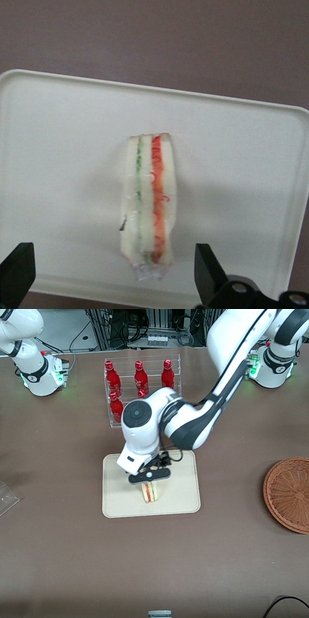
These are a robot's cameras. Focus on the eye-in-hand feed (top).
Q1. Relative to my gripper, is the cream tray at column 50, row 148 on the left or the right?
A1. left

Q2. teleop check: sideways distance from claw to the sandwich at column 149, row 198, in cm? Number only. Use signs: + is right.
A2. 2.5

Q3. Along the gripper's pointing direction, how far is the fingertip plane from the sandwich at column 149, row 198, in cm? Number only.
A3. 10.2

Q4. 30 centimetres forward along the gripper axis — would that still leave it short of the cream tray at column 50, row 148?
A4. Nope

